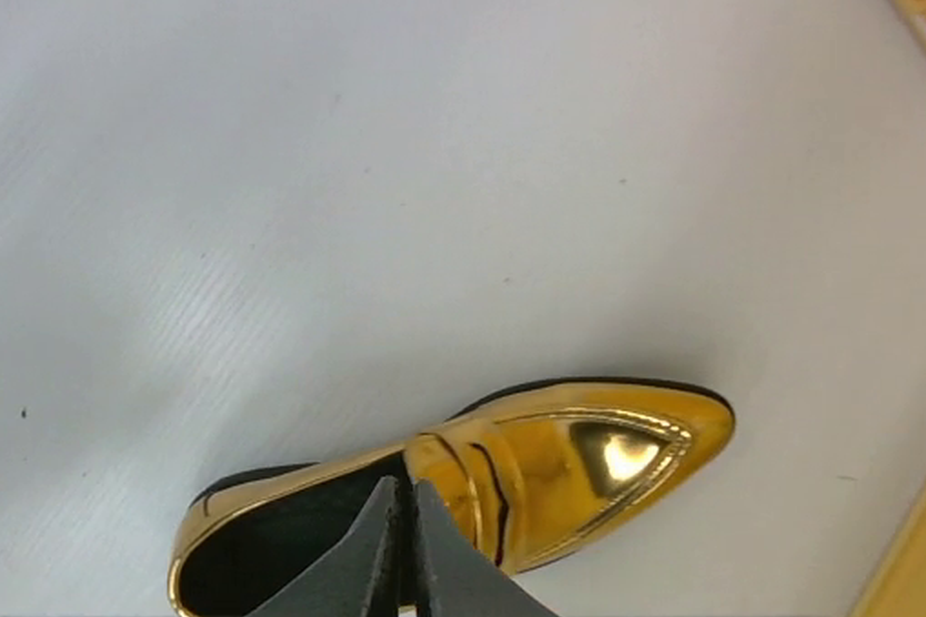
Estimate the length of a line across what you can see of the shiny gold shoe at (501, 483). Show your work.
Physical size ≈ 27.4 cm
Edge pixels: (169, 589), (731, 411)
Size in the image = √((731 − 169)² + (589 − 411)²) = 590 px
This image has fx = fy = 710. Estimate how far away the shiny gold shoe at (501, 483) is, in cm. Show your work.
Depth = focal length × physical size ÷ size in the image = 710 × 27.4 ÷ 590 = 33.0 cm
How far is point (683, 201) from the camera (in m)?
0.40
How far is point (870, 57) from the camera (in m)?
0.40
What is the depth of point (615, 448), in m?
0.34
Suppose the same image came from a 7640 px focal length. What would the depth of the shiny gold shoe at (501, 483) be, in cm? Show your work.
Depth = focal length × physical size ÷ size in the image = 7640 × 27.4 ÷ 590 = 354.8 cm
